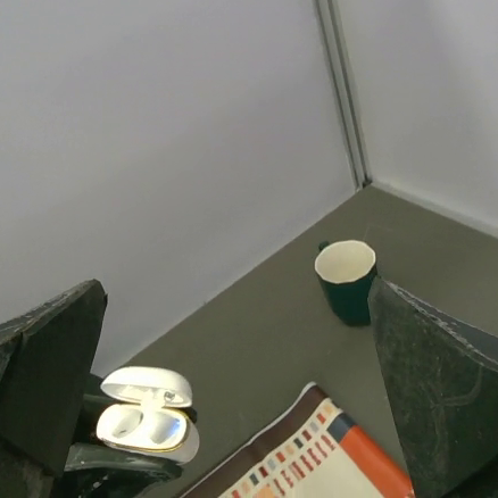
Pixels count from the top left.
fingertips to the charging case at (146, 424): 124 millimetres
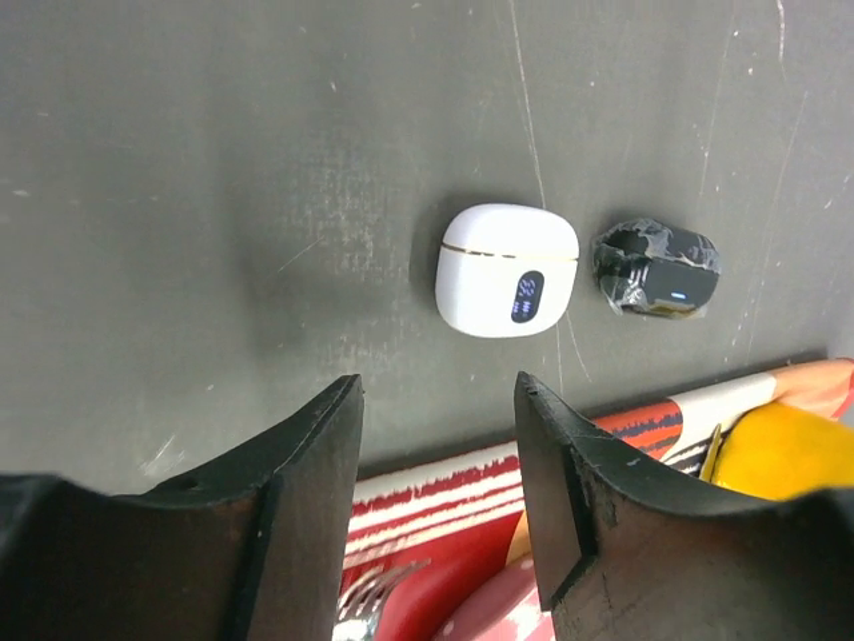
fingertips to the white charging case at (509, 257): 49 millimetres
